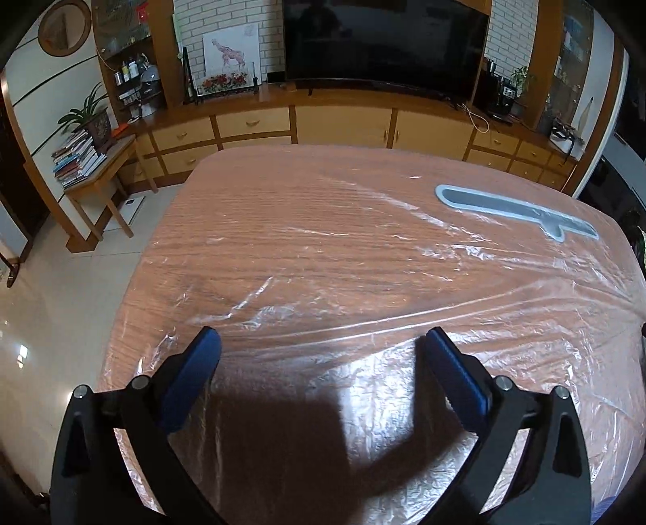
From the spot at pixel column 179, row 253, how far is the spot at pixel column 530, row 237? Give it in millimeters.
254 millimeters.
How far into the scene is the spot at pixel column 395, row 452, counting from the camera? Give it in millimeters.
77 millimeters.
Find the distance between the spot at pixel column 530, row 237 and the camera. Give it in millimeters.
145 millimeters.
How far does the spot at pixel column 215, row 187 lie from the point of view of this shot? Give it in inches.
6.7 inches.
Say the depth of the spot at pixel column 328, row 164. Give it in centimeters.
18.4 centimeters.
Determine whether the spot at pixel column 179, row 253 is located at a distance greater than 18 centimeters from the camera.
No.
